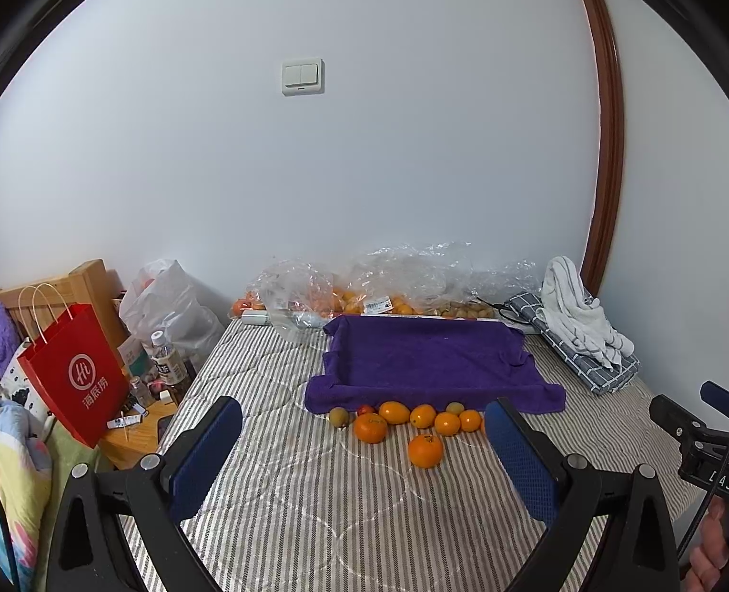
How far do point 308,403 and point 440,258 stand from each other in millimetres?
422

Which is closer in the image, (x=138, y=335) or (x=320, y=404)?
(x=320, y=404)

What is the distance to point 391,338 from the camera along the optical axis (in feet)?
1.793

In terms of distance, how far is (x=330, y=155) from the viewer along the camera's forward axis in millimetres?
578

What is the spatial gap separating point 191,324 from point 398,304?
47.6 cm

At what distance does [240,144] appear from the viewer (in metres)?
0.550

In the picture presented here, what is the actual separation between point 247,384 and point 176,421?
5.23 inches

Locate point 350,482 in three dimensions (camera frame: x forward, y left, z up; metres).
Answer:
(0.281, 0.015, -0.207)

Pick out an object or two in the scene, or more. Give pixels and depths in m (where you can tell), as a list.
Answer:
- red paper bag [73, 371]
- folded checked cloth [583, 333]: 0.459 m

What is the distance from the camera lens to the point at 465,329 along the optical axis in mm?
556

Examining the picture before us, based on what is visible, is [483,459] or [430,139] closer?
[483,459]

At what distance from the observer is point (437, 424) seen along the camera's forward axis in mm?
342

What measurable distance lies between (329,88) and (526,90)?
461 millimetres

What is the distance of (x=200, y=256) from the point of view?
0.661m

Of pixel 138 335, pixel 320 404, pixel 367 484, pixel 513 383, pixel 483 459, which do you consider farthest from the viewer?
pixel 138 335

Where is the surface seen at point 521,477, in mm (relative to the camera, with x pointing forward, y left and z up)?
(70, -50, -57)

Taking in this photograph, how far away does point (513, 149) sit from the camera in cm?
57.0

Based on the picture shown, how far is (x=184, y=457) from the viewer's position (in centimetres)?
6.3
